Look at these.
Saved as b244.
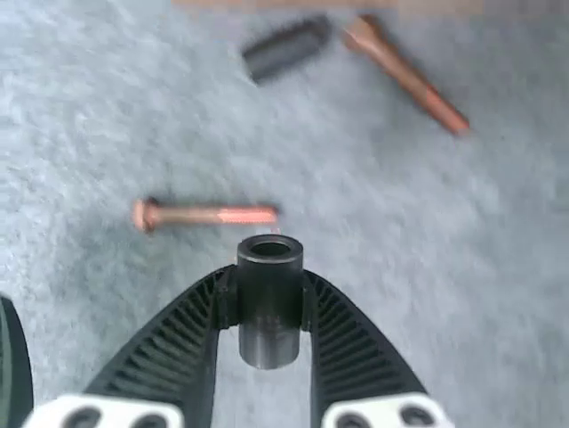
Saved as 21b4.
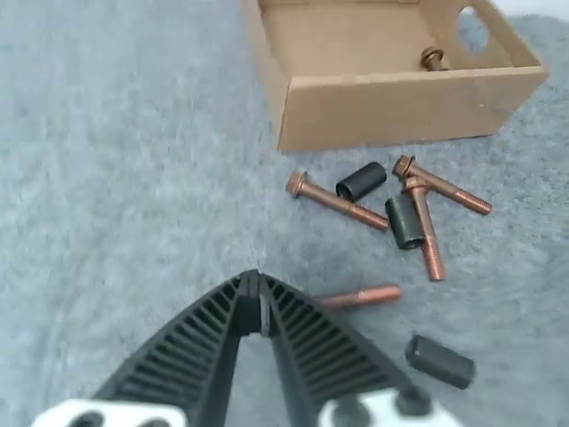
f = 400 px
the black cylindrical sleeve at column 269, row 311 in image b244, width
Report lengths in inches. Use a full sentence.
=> The width across the black cylindrical sleeve at column 269, row 311 in image b244 works out to 0.8 in.
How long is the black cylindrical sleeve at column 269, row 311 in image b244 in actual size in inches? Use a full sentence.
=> Along its longest axis, the black cylindrical sleeve at column 269, row 311 in image b244 measures 1.7 in.
